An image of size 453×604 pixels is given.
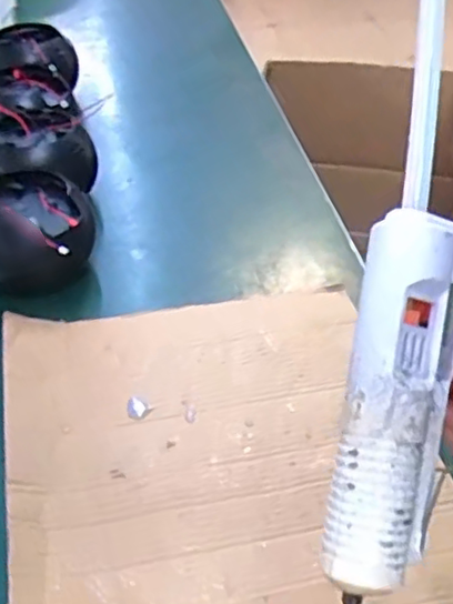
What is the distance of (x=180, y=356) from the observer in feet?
2.060

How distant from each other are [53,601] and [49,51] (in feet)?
2.407

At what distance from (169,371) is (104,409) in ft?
0.231

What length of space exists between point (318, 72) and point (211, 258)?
789 mm

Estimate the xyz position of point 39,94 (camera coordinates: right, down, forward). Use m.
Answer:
(-0.227, -0.250, 0.856)

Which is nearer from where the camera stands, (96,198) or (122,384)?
(122,384)

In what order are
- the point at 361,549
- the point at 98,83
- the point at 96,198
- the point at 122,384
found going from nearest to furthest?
the point at 361,549, the point at 122,384, the point at 96,198, the point at 98,83

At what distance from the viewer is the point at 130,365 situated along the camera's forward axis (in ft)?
2.014

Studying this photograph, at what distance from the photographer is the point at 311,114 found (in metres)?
1.433

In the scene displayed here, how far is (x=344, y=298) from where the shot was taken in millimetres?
699

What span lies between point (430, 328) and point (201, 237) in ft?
1.580

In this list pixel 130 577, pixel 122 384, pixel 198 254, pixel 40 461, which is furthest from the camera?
pixel 198 254

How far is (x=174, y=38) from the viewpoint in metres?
1.169

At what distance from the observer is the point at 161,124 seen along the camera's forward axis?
0.976 metres

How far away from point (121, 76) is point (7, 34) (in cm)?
17.0

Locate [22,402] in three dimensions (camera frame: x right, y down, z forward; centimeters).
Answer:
(-16.8, 8.3, 56.0)

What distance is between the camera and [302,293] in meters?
0.704

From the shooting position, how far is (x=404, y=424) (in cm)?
30.1

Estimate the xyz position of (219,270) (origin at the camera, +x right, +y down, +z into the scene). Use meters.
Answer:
(-0.008, -0.033, 0.728)

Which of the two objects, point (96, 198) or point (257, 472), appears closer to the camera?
point (257, 472)

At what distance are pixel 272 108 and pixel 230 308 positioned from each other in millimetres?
463

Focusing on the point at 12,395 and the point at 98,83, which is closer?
the point at 12,395

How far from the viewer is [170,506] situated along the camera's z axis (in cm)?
50.5
